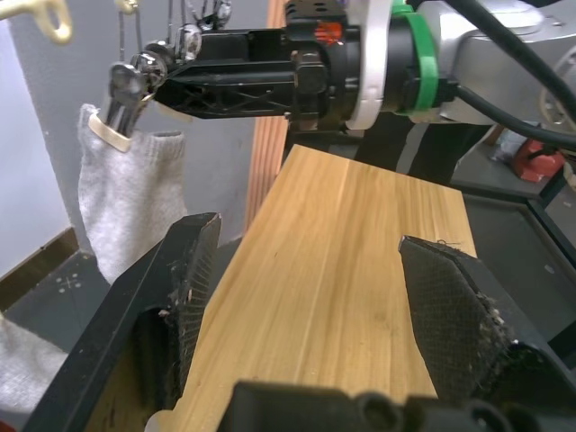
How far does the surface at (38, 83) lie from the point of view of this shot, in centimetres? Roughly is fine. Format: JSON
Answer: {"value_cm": 82}
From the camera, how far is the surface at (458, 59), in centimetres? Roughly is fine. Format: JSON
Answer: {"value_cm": 16}
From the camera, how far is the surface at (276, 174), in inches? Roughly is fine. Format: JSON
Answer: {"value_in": 20}
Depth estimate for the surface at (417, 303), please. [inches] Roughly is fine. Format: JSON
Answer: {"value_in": 4}
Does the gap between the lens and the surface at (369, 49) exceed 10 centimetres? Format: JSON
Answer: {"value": true}
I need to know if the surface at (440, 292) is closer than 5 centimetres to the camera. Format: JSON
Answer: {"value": false}
